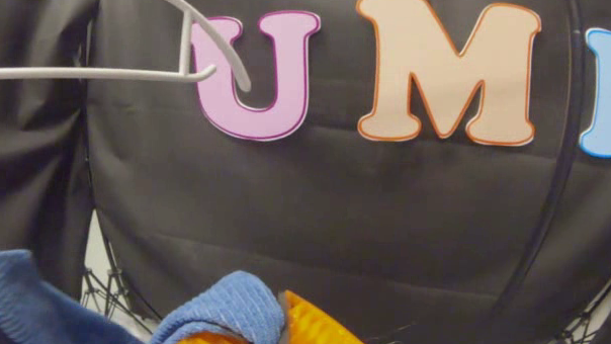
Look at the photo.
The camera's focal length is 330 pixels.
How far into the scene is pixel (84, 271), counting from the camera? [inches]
~29.4 in.
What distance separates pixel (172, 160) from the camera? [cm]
~71.2 cm.
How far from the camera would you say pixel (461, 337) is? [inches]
~27.9 in.
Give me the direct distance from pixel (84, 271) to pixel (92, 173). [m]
~0.338 m.
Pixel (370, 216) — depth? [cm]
~64.2 cm.
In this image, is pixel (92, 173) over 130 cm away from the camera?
No.
